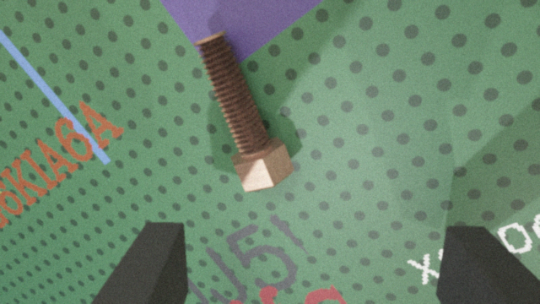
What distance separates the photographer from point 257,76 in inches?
4.77

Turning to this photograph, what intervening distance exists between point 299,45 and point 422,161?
0.048 m

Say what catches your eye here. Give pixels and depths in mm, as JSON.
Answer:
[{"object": "bolt", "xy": [243, 118], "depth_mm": 115}]

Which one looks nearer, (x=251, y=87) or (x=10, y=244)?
(x=251, y=87)

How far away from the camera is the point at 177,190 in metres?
0.148

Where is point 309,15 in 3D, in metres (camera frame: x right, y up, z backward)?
(0.010, 0.036, -0.110)

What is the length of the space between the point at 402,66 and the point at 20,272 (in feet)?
0.633

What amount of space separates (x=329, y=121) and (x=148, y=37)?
0.060m

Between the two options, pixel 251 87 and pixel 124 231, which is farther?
pixel 124 231

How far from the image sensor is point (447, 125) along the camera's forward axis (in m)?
0.112

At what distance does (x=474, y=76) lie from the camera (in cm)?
10.5

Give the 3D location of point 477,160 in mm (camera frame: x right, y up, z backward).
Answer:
(56, -2, -114)

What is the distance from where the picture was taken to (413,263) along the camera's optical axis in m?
0.133

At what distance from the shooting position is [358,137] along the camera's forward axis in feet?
0.395

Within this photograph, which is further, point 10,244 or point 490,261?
point 10,244

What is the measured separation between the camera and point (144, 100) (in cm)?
13.6

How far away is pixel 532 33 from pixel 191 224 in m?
0.119

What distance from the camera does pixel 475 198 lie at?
0.389ft
